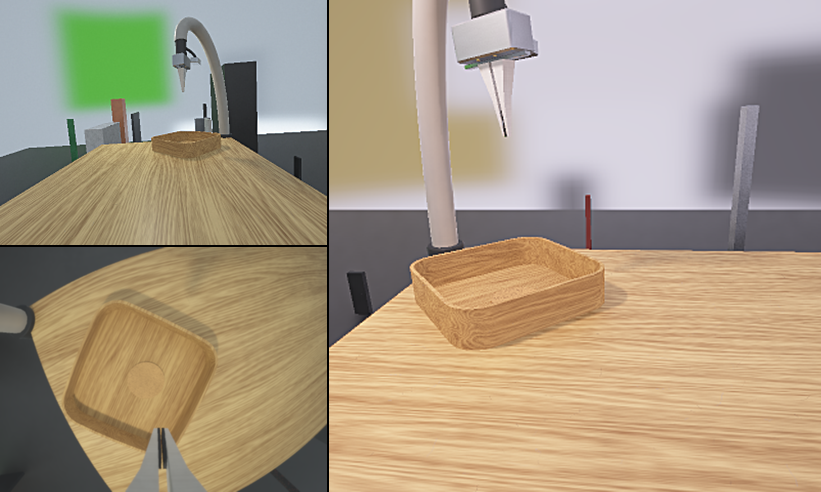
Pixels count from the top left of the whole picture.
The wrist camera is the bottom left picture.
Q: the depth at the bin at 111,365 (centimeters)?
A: 39.6
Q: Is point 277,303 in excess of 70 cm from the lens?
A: no
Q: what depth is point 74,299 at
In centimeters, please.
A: 36.7
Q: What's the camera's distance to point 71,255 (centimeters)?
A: 106.3
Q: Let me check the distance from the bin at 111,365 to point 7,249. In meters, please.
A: 1.859
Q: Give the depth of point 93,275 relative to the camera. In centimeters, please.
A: 36.6
